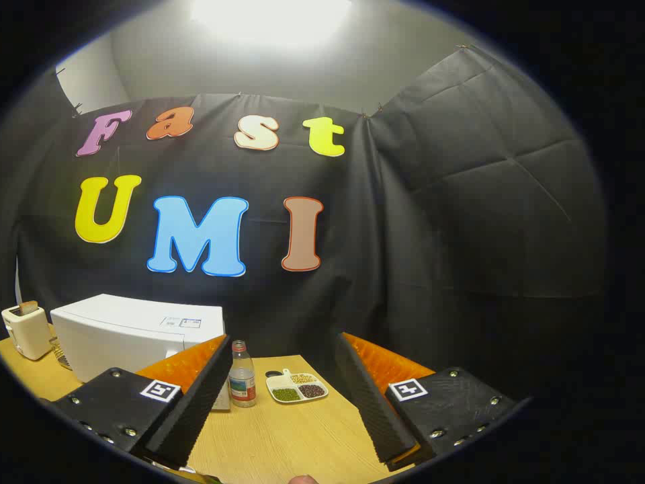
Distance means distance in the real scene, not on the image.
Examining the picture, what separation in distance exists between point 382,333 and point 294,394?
45.1cm

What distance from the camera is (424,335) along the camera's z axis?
61.5 cm

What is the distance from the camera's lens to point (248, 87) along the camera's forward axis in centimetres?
84.2

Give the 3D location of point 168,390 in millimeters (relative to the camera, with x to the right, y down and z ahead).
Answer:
(-58, 69, 51)

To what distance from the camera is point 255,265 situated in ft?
2.363

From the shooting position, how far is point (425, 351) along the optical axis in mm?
586

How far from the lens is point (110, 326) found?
225mm

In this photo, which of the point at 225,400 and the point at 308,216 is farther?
the point at 308,216

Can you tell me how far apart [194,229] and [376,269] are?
26.68 inches

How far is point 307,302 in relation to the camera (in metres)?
0.764

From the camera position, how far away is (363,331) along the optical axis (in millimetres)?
778

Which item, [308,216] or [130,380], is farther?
[308,216]

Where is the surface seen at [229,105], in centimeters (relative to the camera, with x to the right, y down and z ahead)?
(-39.7, -74.7, 77.7)

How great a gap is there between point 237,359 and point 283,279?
0.405 m

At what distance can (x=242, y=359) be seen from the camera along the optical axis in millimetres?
372

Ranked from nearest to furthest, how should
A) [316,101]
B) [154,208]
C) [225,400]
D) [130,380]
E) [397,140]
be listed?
[130,380] < [225,400] < [154,208] < [397,140] < [316,101]

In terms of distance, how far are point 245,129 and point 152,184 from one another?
0.467m

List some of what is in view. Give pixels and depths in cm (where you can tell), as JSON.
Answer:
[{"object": "table", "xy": [288, 437]}, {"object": "square black-and-white marker", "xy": [160, 390], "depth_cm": 4.9}, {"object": "small clear plastic bottle", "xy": [242, 383]}, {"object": "food tray", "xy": [296, 388], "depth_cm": 44.8}, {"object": "microwave", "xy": [134, 333], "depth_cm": 24.3}, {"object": "cream toaster", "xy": [26, 329]}]
